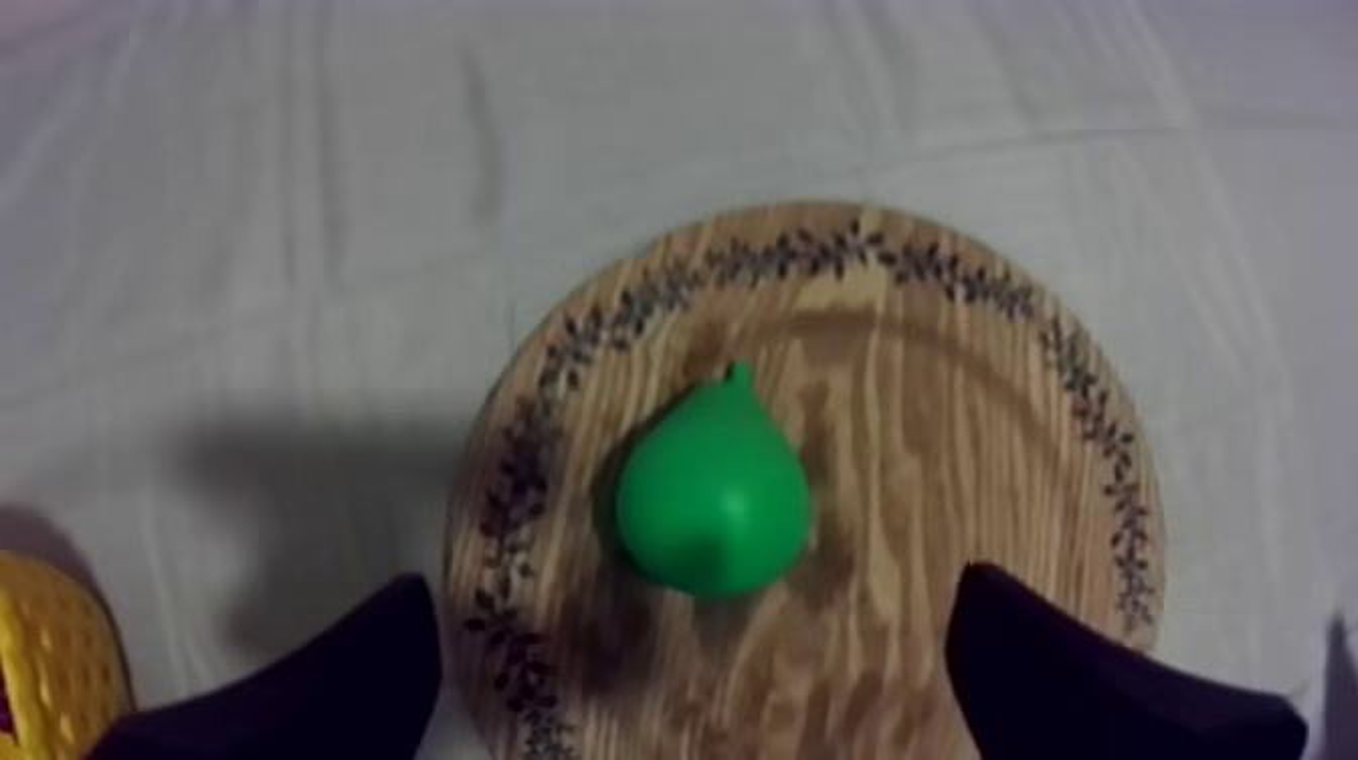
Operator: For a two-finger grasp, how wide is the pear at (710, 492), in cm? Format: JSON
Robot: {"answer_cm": 7.6}
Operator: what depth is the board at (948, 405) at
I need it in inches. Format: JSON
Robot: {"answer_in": 13.6}
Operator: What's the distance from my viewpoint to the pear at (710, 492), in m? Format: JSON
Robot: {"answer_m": 0.290}
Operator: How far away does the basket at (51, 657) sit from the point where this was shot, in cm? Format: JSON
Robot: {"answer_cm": 19.8}
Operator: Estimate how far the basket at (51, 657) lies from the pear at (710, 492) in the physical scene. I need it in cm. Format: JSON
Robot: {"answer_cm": 25.8}
